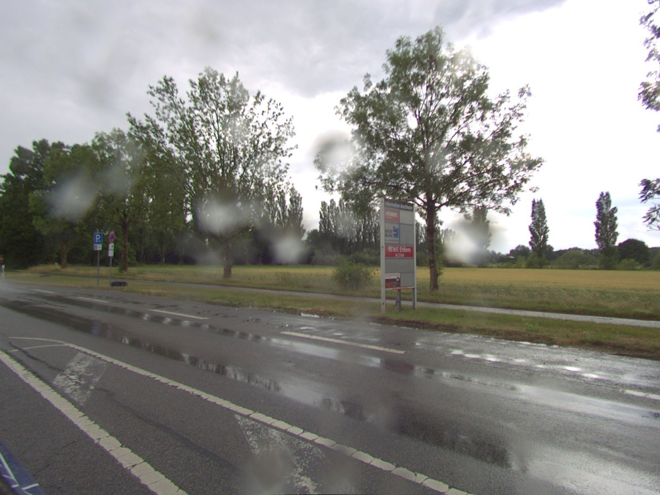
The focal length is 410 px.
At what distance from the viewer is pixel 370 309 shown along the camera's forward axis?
13.3 metres

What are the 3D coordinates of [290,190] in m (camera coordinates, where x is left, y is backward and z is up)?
(3.03, -31.61, 4.24)

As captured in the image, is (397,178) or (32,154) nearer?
(397,178)

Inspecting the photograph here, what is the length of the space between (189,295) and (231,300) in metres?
3.22

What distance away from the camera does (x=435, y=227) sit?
18498 mm

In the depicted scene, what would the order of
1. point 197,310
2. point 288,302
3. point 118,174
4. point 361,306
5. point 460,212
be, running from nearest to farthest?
1. point 197,310
2. point 361,306
3. point 288,302
4. point 460,212
5. point 118,174

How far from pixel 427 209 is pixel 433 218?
1.69 ft

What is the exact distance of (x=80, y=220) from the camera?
43123 millimetres

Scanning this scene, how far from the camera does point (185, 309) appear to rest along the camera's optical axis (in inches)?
514

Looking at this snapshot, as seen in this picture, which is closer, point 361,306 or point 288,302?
point 361,306

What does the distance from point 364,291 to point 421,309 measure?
7.47m

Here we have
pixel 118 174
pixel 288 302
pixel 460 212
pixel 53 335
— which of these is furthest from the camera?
pixel 118 174

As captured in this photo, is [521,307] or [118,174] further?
[118,174]

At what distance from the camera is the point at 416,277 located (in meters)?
13.1

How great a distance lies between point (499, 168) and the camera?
15276 millimetres

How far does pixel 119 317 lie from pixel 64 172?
31.8m

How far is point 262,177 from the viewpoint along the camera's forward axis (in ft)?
87.2

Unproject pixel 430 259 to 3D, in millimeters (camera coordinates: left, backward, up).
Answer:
(-4514, -18525, -533)

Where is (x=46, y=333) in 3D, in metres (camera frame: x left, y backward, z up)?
(5.48, -7.88, -1.61)

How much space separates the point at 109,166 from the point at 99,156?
3.65 ft

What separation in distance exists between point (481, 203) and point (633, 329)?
1022 cm

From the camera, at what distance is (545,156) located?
51.3 feet

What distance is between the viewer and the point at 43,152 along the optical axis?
4263cm
